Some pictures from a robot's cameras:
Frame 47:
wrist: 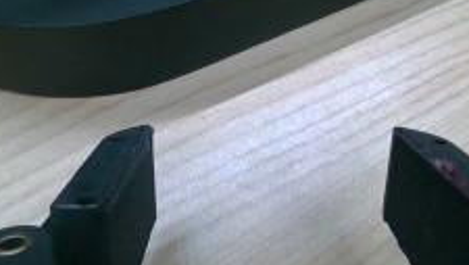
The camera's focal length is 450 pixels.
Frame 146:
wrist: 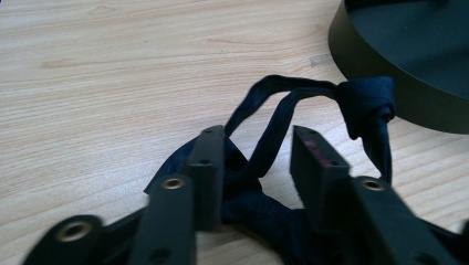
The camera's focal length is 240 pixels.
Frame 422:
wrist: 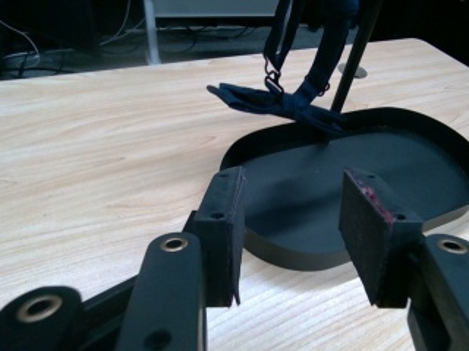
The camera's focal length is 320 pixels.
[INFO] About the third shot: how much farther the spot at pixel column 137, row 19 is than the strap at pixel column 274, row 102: 1.568 m
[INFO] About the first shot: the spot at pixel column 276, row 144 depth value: 0.130 m
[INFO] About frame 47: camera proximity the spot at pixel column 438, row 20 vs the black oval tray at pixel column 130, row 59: the black oval tray at pixel column 130, row 59
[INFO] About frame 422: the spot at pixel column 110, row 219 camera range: 0.276 m
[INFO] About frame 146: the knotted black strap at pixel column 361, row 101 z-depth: 0.084 m
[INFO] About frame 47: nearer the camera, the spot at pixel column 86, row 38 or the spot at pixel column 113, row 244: the spot at pixel column 113, row 244
